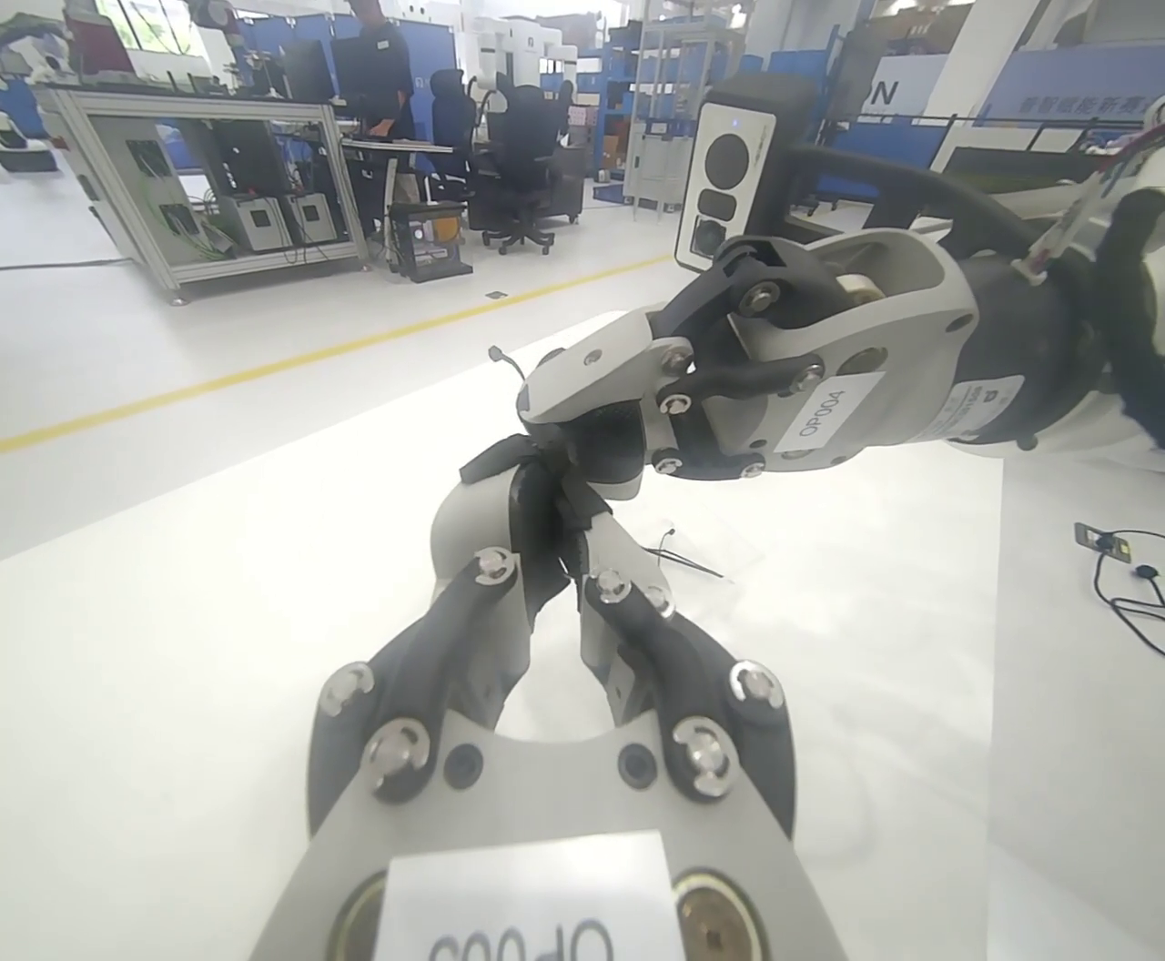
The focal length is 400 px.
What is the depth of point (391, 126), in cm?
262.9
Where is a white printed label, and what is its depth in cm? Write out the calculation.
Pixel: (526, 897)
Edge pixels: (382, 896), (673, 896)
Apparent span = 673 - 382 = 291 px
Actual span ≈ 3.4 cm
Depth = focal length · actual span / apparent span = 400 · 3.4 / 291 = 4.7 cm
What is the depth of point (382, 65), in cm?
240.8
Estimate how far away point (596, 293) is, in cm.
287.1
